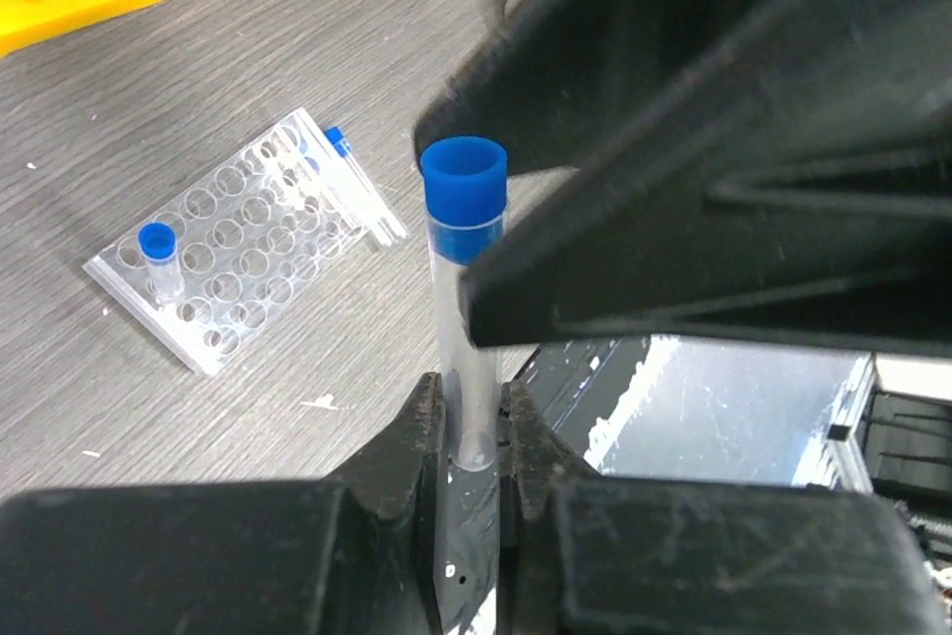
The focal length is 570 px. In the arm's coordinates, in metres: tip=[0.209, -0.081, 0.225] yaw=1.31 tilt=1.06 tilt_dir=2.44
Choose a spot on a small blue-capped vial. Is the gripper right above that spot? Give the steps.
Small blue-capped vial: pixel (158, 234)
Where the gripper would land: (241, 363)
Offset right in the image ≈ -0.056 m
Offset up in the image ≈ 0.053 m
Image right, in the arm's axes = (cos(yaw), sin(yaw)) = (cos(1.31), sin(1.31)) = (0.258, 0.966)
Image up, in the arm's axes = (-sin(yaw), cos(yaw)) = (-0.966, 0.258)
Move = offset right × image right + offset up × image up = -0.056 × (0.258, 0.966) + 0.053 × (-0.966, 0.258) = (-0.066, -0.040) m
New position = tip + move = (0.209, -0.081) + (-0.066, -0.040) = (0.143, -0.121) m
Length of the move = √((-0.066)² + (-0.040)²) = 0.077 m
Lined up (within 0.02 m)? 0.077 ≥ 0.02, so no
